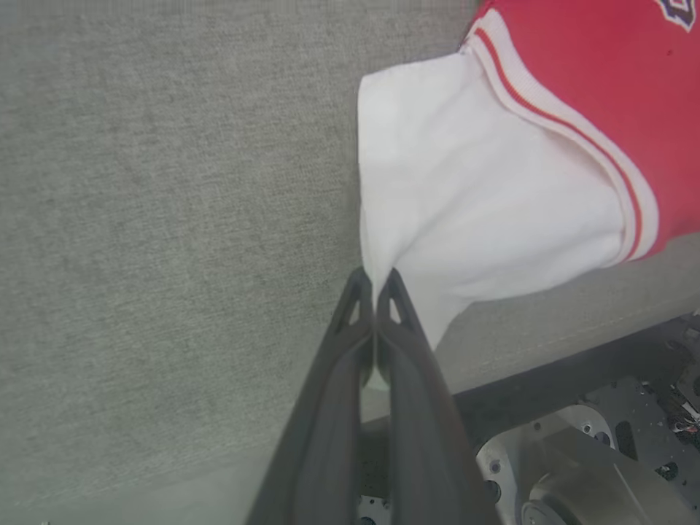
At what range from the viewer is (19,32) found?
0.137 meters

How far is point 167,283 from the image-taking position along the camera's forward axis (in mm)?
148

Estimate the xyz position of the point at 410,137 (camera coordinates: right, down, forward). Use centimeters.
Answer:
(2.5, -5.1, 14.4)

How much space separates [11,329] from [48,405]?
0.106 feet

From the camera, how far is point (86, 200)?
14.2 cm

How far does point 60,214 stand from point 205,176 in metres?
0.054

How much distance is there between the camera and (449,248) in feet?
0.432

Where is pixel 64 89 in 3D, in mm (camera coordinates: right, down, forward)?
(-107, -65, 139)

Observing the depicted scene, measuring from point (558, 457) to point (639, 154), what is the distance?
12.84 inches

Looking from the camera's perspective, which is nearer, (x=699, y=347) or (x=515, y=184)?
(x=515, y=184)

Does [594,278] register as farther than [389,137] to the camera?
Yes

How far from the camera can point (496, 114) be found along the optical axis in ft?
0.474

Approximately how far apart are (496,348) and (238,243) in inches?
5.21

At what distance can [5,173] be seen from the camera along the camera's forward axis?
0.139 m

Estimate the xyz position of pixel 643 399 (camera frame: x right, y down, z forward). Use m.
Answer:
(0.354, 0.167, 0.394)

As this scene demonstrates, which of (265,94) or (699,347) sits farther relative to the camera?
(699,347)

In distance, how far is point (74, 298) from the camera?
145mm

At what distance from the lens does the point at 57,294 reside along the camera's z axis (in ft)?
0.473

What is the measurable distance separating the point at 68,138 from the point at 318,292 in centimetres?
11.0

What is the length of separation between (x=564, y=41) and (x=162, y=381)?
0.222 m

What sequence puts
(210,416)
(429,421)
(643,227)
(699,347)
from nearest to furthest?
(429,421) < (643,227) < (210,416) < (699,347)

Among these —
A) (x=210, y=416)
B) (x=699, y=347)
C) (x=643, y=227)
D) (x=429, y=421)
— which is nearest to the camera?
(x=429, y=421)

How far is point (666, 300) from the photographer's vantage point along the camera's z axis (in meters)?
0.188
